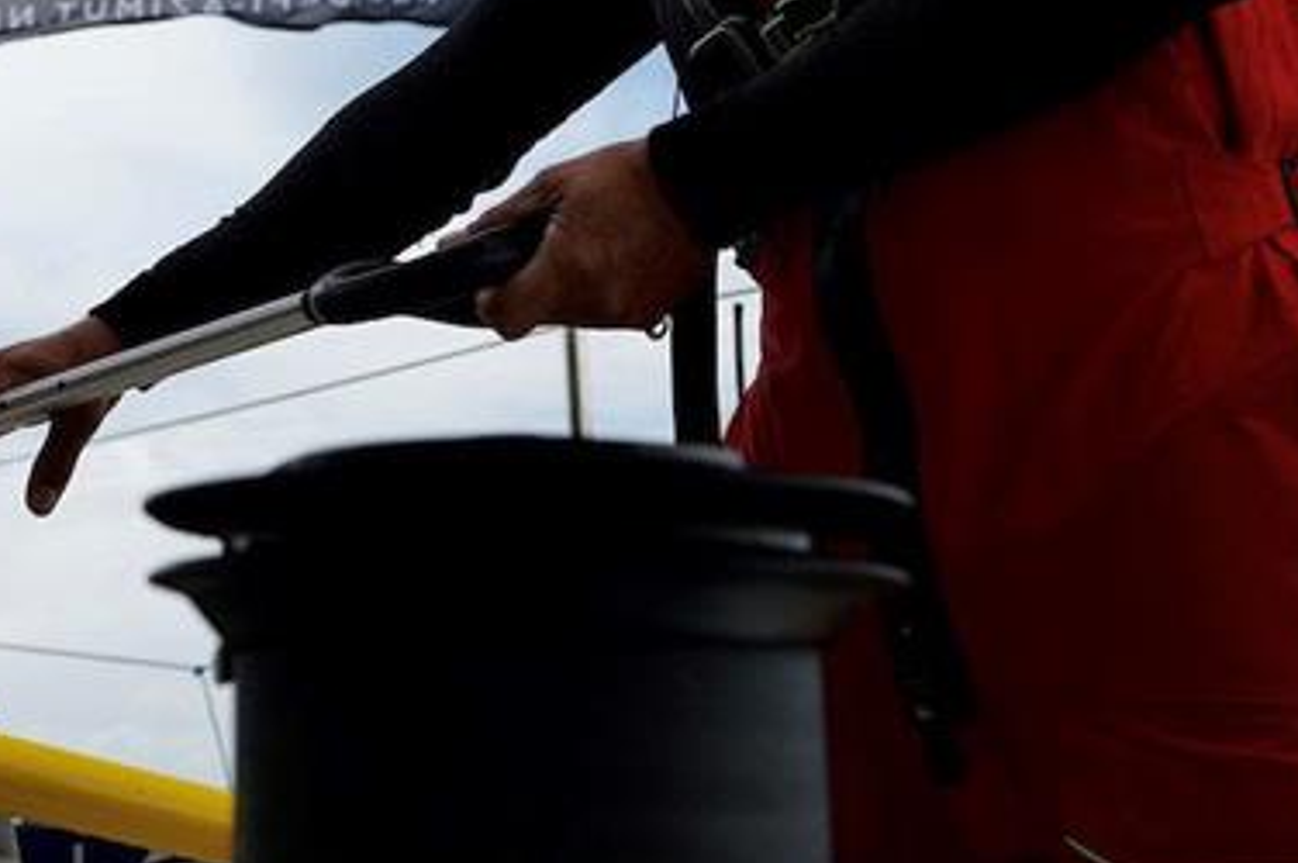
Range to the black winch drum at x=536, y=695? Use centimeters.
~144.1 cm.
